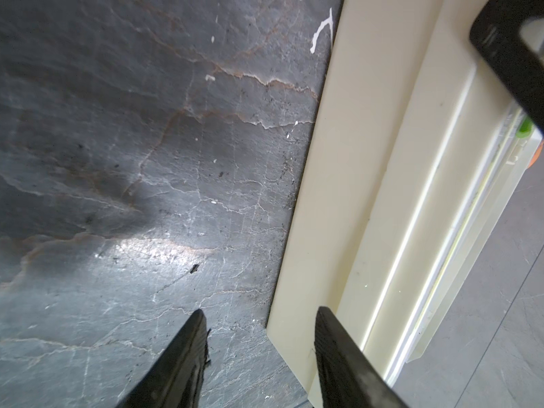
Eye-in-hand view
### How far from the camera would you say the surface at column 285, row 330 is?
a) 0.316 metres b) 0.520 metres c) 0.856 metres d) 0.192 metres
d)

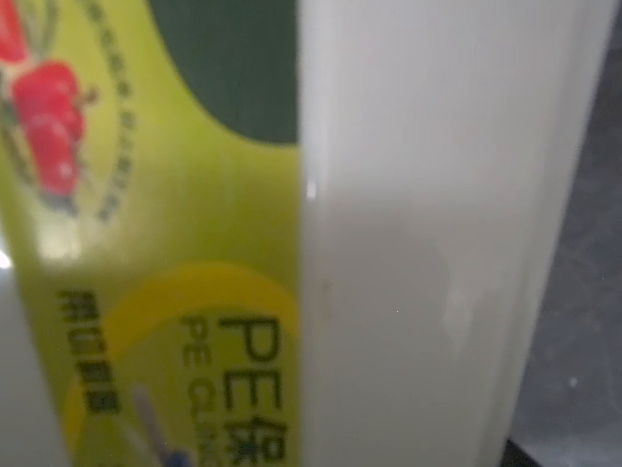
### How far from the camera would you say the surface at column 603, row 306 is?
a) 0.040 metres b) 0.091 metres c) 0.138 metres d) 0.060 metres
b)

